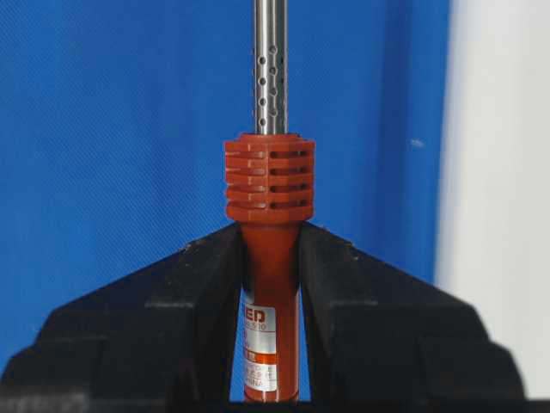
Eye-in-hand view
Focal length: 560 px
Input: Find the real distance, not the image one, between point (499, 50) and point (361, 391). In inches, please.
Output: approx. 9.3 in
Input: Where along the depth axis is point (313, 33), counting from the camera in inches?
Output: approx. 9.7 in
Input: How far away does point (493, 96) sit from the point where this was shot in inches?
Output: approx. 10.3 in
